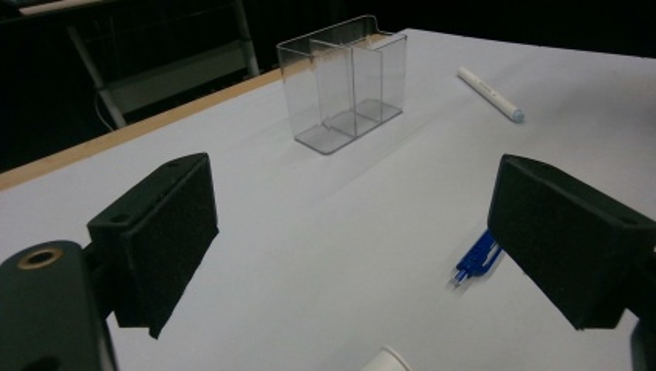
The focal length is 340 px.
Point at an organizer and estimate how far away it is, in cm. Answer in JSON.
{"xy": [342, 62], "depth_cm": 30.0}
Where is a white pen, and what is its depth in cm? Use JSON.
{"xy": [506, 107], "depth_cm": 36.1}
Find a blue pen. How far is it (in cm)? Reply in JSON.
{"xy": [474, 265], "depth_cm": 21.1}
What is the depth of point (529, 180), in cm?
7.3
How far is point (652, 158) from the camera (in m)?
0.285
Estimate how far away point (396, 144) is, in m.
0.346
